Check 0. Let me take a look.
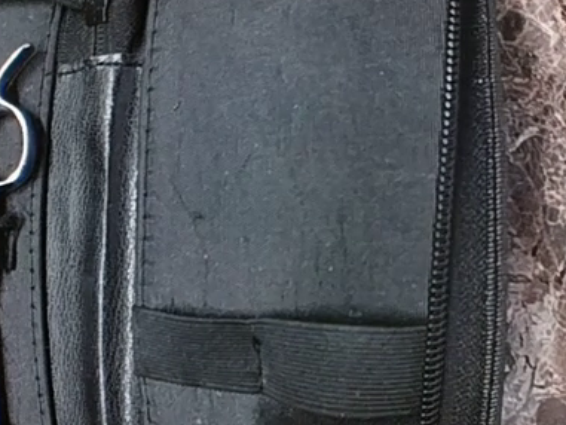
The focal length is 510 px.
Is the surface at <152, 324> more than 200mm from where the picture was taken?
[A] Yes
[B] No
[B]

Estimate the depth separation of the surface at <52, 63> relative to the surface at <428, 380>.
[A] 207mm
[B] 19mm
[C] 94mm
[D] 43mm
[D]

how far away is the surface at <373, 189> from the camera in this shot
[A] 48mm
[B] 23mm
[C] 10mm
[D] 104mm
[D]

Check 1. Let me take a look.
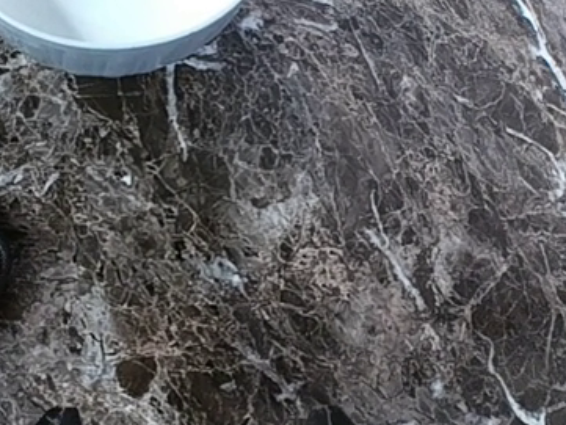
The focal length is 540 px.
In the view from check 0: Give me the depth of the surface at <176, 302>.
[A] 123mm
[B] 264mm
[A]

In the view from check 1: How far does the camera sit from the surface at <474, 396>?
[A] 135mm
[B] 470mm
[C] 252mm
[C]

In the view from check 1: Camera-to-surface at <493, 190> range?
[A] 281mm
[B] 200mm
[A]

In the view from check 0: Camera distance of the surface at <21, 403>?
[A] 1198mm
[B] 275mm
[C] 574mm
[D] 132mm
[D]

